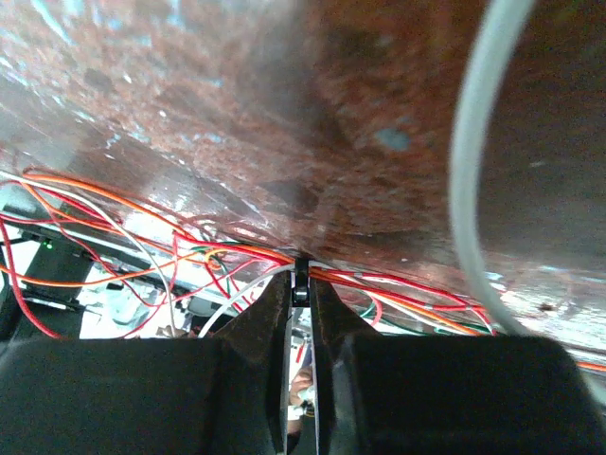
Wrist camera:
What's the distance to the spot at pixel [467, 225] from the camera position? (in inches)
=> 2.6 in or so.
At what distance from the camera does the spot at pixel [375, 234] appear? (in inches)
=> 3.5 in or so.
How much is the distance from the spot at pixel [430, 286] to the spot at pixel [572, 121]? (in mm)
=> Looks like 94 mm.
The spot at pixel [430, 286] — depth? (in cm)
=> 12.5 cm from the camera.
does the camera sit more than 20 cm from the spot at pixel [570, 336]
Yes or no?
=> No.
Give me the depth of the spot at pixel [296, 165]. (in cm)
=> It's 6.7 cm away.
